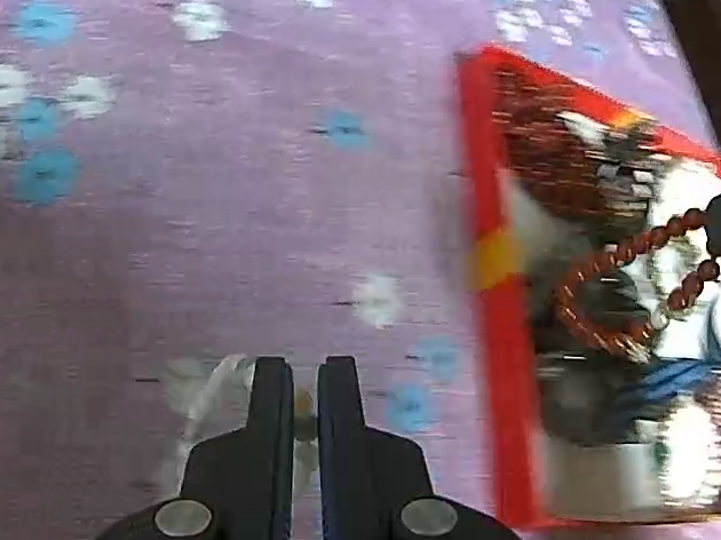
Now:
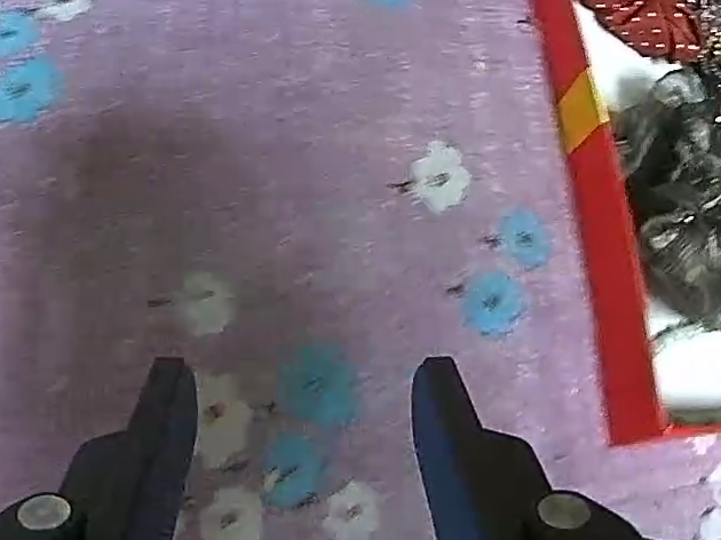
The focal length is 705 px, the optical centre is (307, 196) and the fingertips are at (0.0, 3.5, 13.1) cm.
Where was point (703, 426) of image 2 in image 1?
[571, 522]
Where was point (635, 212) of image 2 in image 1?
[532, 346]
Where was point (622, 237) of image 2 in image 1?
[518, 366]
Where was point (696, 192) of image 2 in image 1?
[582, 335]
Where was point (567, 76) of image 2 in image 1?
[487, 226]
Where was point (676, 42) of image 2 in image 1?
[581, 207]
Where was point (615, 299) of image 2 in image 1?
[507, 415]
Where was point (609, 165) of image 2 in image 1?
[514, 305]
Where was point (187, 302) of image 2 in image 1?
[170, 383]
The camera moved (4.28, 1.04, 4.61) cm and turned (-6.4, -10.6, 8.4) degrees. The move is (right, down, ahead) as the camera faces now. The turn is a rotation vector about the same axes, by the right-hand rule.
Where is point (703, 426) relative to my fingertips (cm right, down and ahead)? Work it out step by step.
In image 1: (571, 522)
Lens distortion: too large to triangulate
Depth ≈ 21.4 cm
Right of the camera ≈ 14.2 cm
Down from the camera ≈ 8.2 cm
Offset = (right, down, depth) − fingertips = (14.2, 8.2, 21.4) − (0.0, 3.5, 13.1) = (14.2, 4.7, 8.3) cm
Is that point where the fingertips would close? no
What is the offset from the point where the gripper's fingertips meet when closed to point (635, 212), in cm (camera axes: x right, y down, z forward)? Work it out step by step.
In image 1: (532, 346)
Lens distortion: too large to triangulate
Depth ≈ 23.7 cm
Right of the camera ≈ 12.0 cm
Down from the camera ≈ 0.6 cm
Offset = (right, down, depth) − fingertips = (12.0, 0.6, 23.7) − (0.0, 3.5, 13.1) = (12.0, -2.9, 10.6) cm
Is that point where the fingertips would close? no
